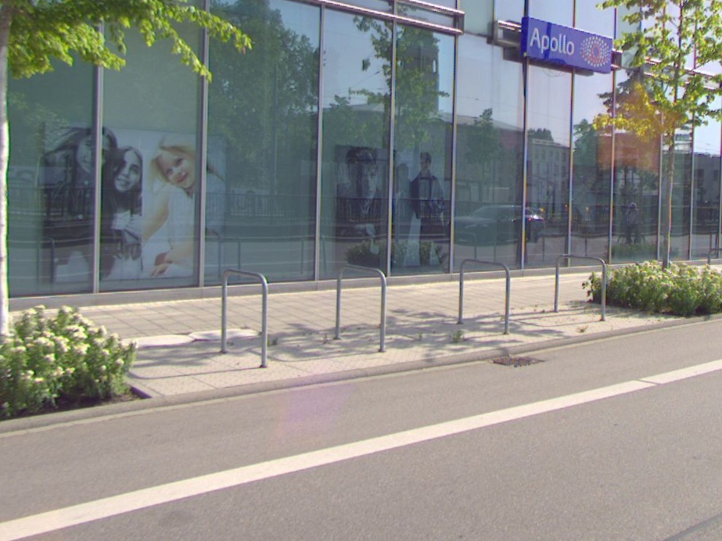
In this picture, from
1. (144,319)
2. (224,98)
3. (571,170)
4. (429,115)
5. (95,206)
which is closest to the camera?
(144,319)

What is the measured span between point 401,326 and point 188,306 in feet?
9.68

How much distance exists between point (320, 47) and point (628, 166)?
14348 mm

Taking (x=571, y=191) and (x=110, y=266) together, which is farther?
(x=571, y=191)

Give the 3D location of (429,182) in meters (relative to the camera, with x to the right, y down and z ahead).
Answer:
(5.91, -7.21, 65.67)

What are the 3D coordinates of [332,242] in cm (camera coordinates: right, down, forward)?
(-98, -95, 2710)

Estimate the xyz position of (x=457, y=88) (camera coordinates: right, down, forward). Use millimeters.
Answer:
(1820, -3263, 14240)

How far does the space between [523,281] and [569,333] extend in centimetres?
512

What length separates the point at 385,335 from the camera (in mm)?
9196

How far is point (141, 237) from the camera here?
12.1 m

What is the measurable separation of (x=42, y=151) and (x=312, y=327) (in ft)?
13.7

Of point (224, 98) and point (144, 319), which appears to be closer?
point (144, 319)

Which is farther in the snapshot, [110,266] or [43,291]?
[110,266]

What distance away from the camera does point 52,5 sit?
22.1 ft

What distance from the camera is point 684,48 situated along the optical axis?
40.7 ft

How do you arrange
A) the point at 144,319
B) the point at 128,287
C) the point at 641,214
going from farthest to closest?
1. the point at 641,214
2. the point at 128,287
3. the point at 144,319

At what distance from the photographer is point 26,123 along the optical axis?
397 inches

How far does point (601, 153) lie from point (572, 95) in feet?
114

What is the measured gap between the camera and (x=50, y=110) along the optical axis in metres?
10.2

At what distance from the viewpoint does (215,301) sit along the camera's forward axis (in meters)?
11.1

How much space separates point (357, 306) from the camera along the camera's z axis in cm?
1122

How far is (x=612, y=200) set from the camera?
17.2 metres

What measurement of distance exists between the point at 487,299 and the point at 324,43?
474 cm
